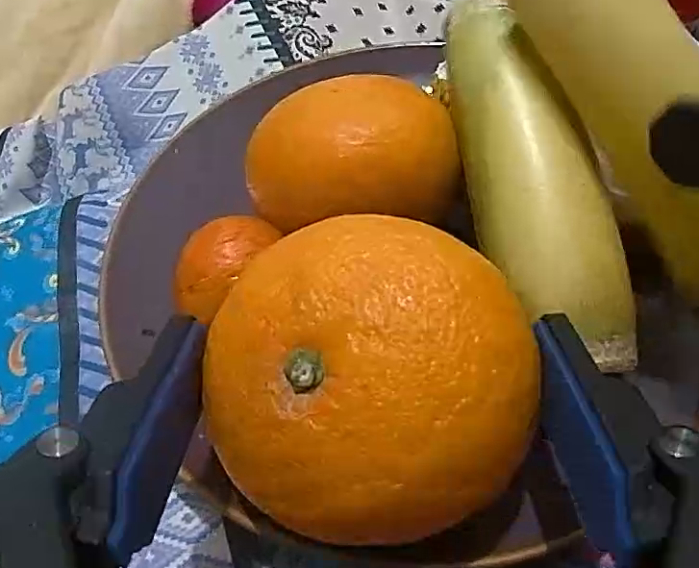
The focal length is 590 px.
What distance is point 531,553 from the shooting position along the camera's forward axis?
11.3cm

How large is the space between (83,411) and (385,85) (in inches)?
5.23

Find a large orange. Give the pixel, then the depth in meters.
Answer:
[370,379], 0.091 meters

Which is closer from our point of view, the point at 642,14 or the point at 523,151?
the point at 642,14

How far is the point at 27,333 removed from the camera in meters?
0.18

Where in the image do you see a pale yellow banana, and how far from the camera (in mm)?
(538,177), 138 mm

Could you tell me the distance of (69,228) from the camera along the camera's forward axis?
0.20 m

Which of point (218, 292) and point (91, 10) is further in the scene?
point (91, 10)

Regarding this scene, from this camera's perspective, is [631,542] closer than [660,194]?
Yes

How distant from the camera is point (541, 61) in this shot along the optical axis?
146 millimetres

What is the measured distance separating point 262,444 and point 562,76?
0.354 feet

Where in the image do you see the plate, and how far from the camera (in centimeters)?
(139, 226), 18.3 centimeters

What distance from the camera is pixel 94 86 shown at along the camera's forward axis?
31.1 cm

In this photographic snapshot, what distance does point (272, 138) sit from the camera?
0.16 meters

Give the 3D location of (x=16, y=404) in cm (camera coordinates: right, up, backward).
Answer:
(-10.6, -4.3, -16.7)

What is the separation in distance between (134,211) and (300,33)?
17.2cm

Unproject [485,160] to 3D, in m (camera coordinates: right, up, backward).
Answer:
(0.035, 0.031, -0.147)

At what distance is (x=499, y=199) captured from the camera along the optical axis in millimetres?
142

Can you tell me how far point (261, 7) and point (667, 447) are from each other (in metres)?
0.32

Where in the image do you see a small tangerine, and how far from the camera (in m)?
(221,259), 0.145 m

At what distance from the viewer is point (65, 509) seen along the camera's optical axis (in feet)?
0.22
